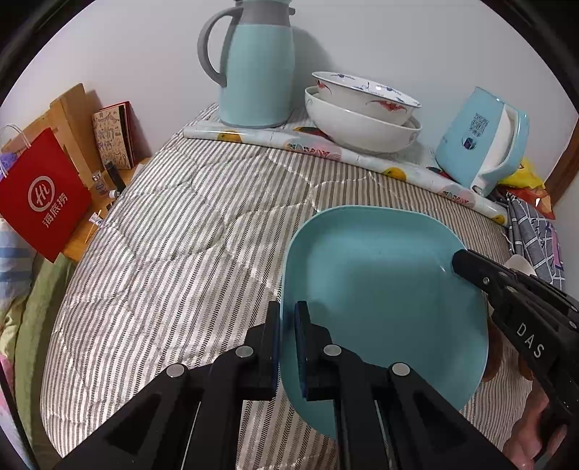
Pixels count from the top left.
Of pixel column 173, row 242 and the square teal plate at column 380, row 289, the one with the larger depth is pixel column 173, row 242.
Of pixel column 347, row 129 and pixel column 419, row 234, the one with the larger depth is pixel column 347, row 129.
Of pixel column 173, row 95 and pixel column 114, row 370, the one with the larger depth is pixel column 173, row 95.
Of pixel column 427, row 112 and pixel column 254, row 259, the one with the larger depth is pixel column 427, row 112.
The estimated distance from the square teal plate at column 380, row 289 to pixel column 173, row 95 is 59.3 cm.
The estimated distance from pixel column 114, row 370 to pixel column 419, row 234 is 28.3 cm.
